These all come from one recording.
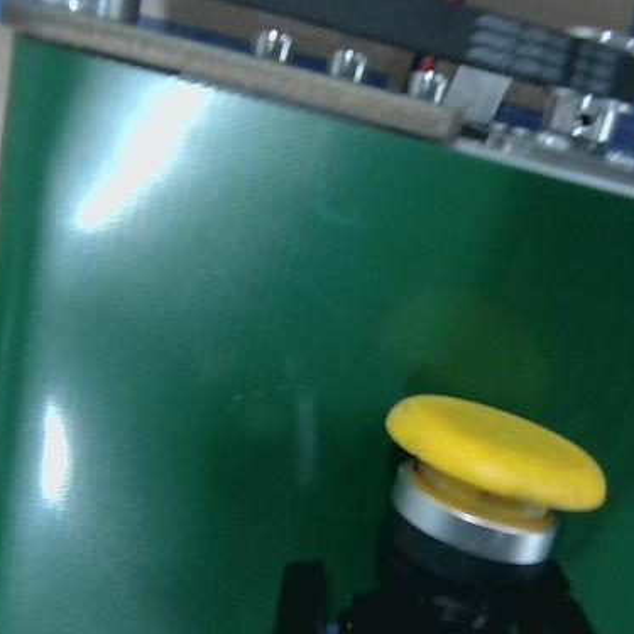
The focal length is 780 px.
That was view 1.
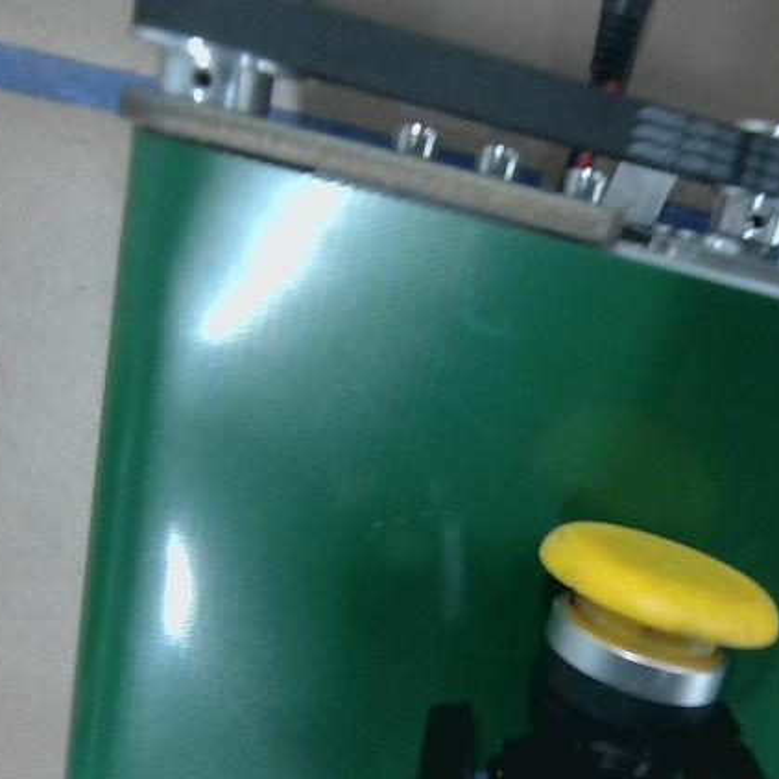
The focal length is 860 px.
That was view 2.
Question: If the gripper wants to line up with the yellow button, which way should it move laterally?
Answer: right

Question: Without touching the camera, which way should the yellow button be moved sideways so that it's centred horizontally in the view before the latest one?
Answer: left

